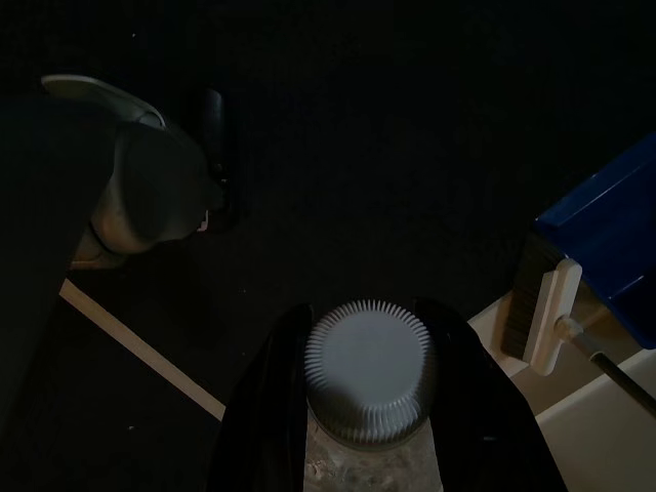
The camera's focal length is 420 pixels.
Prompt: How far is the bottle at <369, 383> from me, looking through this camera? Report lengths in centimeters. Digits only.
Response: 8.1

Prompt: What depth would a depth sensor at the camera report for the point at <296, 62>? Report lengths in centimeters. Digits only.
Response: 54.5

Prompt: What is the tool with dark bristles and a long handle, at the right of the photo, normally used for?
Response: It is normally used for sweeping or brushing up dirt.

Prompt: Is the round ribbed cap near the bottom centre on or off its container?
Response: On the container

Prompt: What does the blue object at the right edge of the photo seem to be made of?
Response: It seems to be made of plastic.

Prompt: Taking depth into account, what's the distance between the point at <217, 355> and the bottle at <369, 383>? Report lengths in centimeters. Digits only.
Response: 67.7

